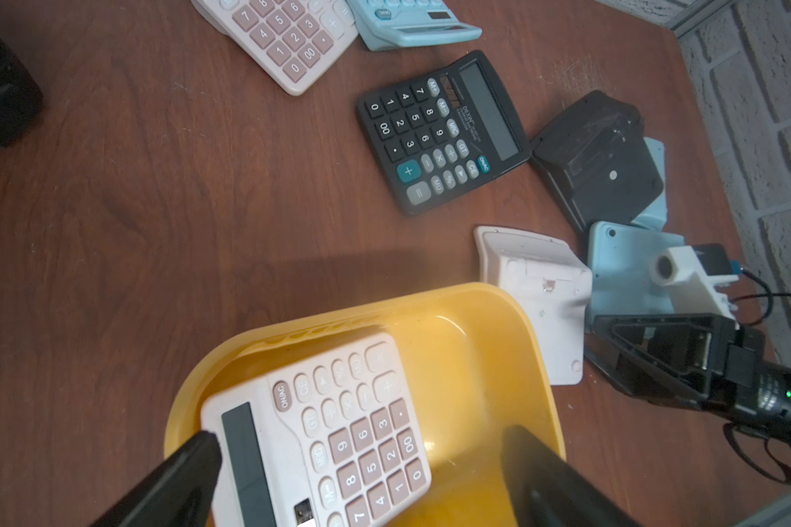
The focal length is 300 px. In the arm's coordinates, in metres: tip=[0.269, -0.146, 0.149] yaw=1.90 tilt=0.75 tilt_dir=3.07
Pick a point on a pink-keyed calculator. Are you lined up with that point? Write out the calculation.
Pink-keyed calculator: pixel (340, 423)
Going straight down, the gripper lands at: (309, 389)
Gap right in the image ≈ 0.020 m
Gap up in the image ≈ -0.021 m
Image right, in the arm's axes = (cos(yaw), sin(yaw)) = (cos(1.90), sin(1.90)) = (-0.323, 0.946)
Image up, in the arm's axes = (-sin(yaw), cos(yaw)) = (-0.946, -0.323)
Move = gap right × image right + gap up × image up = 0.020 × (-0.323, 0.946) + (-0.021) × (-0.946, -0.323) = (0.013, 0.026) m
Target = tip + move = (0.269, -0.146) + (0.013, 0.026) = (0.282, -0.120) m
Length of the move = √(0.013² + 0.026²) = 0.029 m
Lined up (within 0.02 m)? 0.029 ≥ 0.02, so no
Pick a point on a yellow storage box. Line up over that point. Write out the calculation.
Yellow storage box: pixel (487, 344)
Going straight down, the gripper lands at: (309, 389)
Gap right in the image ≈ 0.152 m
Gap up in the image ≈ 0.023 m
Image right, in the arm's axes = (cos(yaw), sin(yaw)) = (cos(1.90), sin(1.90)) = (-0.323, 0.946)
Image up, in the arm's axes = (-sin(yaw), cos(yaw)) = (-0.946, -0.323)
Move = gap right × image right + gap up × image up = 0.152 × (-0.323, 0.946) + 0.023 × (-0.946, -0.323) = (-0.071, 0.136) m
Target = tip + move = (0.269, -0.146) + (-0.071, 0.136) = (0.198, -0.010) m
Length of the move = √((-0.071)² + 0.136²) = 0.153 m
Already lined up (within 0.02 m)? 0.153 ≥ 0.02, so no
